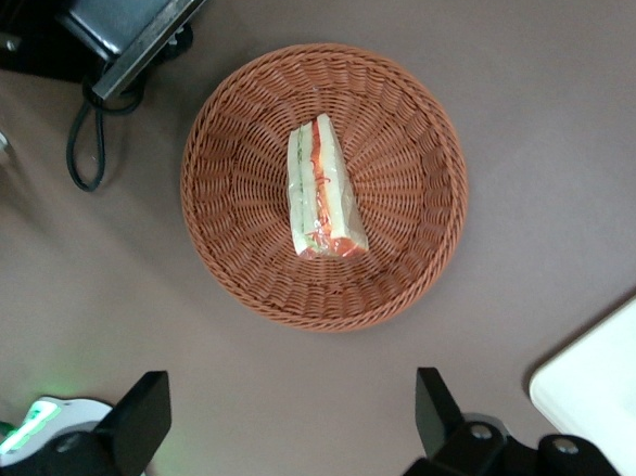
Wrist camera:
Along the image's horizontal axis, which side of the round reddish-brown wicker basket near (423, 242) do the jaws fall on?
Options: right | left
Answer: left
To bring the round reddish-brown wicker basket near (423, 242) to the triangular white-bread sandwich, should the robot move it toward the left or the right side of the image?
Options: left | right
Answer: left
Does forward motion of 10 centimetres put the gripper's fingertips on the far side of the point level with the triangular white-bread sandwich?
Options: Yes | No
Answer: No
